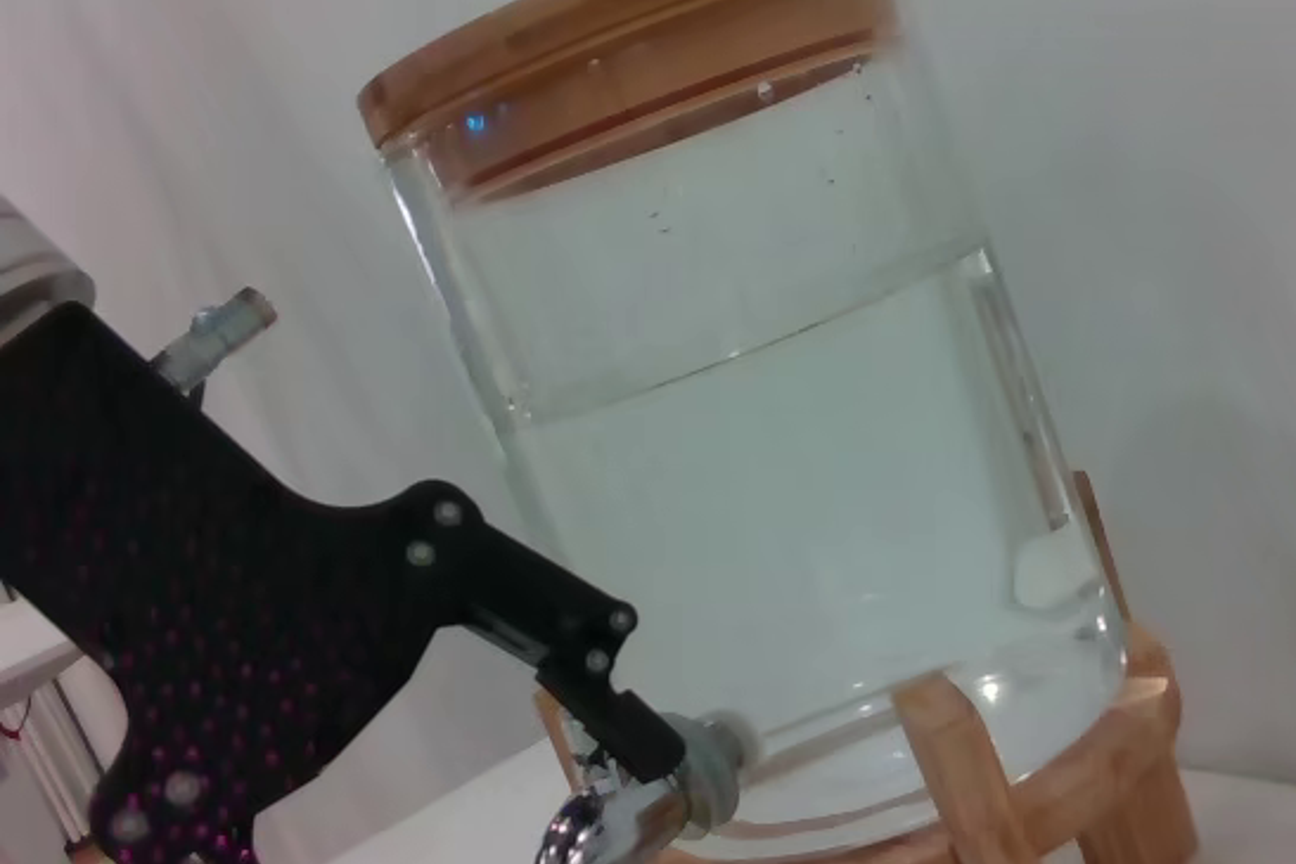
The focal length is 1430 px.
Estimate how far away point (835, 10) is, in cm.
35.7
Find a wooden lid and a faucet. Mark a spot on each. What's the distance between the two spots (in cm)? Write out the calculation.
Wooden lid: pixel (586, 13), depth ≈ 33.7 cm
Faucet: pixel (607, 829), depth ≈ 36.9 cm
Gap across the image ≈ 20.1 cm
Depth gap = 36.9 - 33.7 = 3.2 cm
Straight-line distance = √(gap across the image² + depth gap²) = √(20.1² + 3.2²) = 20.4 cm
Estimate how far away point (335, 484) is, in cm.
119.7
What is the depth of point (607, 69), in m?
0.343
